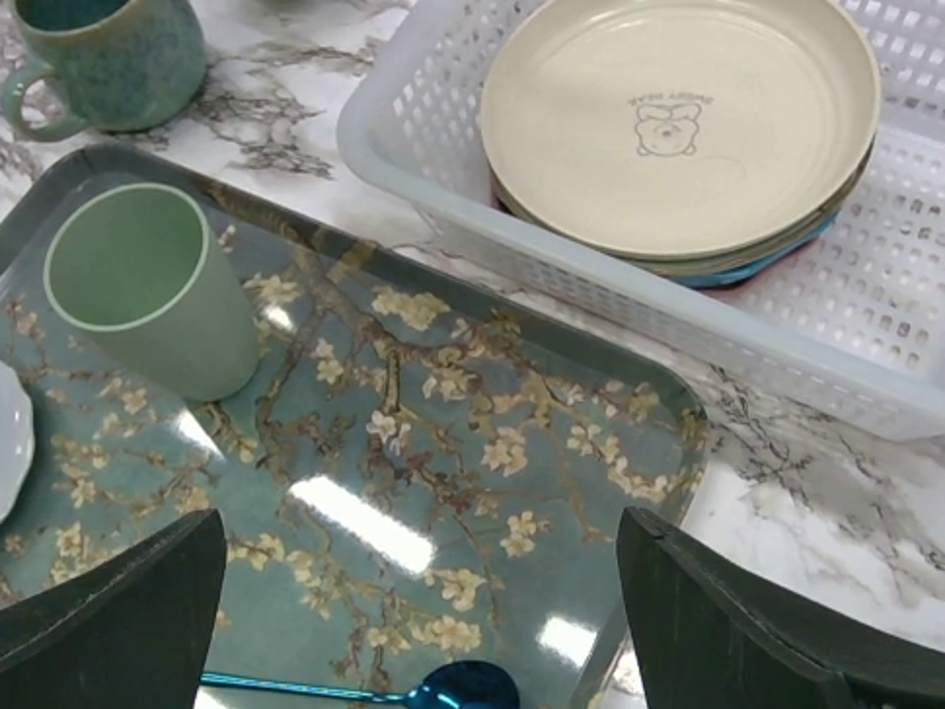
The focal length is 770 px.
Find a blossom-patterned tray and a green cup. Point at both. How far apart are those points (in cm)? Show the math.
Blossom-patterned tray: at (429, 460), depth ~ 40.2 cm
Green cup: at (143, 277), depth ~ 39.1 cm
Offset across the image ~ 17.5 cm
Depth offset = 40.2 - 39.1 = 1.1 cm
Total distance = sqrt(offset across the image**2 + depth offset**2) = sqrt(17.5**2 + 1.1**2) = 17.5 cm
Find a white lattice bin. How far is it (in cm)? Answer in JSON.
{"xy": [918, 324], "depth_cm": 40.1}
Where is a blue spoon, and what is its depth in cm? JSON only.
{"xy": [468, 706], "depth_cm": 32.9}
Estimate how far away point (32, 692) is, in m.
0.08
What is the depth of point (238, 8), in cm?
55.8
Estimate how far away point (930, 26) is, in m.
0.40
